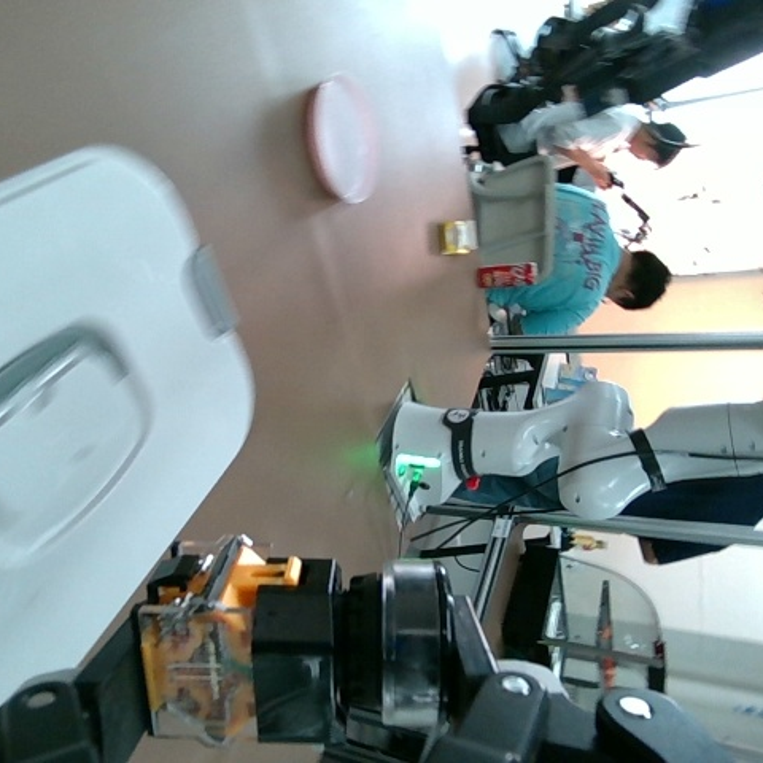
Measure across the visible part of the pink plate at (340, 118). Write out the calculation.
Real span ≈ 18.1 cm
Edge pixels: (332, 79), (352, 203)
Span in the image = √((352 - 332)² + (203 - 79)²) = 126 px
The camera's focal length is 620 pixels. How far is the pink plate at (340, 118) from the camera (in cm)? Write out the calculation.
Depth = focal length × real span / span in the image = 620 × 18.1 / 126 = 89.1 cm
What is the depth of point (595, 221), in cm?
234.5
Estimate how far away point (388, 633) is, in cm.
12.7
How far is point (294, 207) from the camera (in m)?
0.83
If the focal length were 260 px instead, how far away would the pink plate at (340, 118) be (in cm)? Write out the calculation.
Depth = focal length × real span / span in the image = 260 × 18.1 / 126 = 37.3 cm
